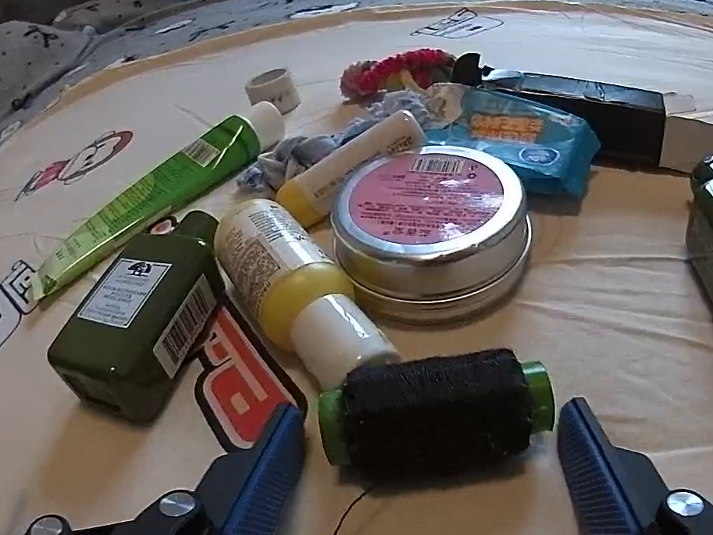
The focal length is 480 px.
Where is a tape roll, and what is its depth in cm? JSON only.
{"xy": [273, 85], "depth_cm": 28.0}
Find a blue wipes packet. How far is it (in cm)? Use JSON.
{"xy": [547, 145], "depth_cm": 18.3}
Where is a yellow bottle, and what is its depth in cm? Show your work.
Pixel: (291, 287)
Edges: (260, 326), (337, 267)
Span in the image = √((337 − 260)² + (326 − 267)²) = 97 px
Actual span ≈ 2.9 cm
Depth = focal length × actual span ÷ span in the image = 480 × 2.9 ÷ 97 = 14.4 cm
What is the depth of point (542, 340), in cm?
14.0
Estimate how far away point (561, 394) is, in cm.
12.5
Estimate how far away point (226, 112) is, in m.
0.323
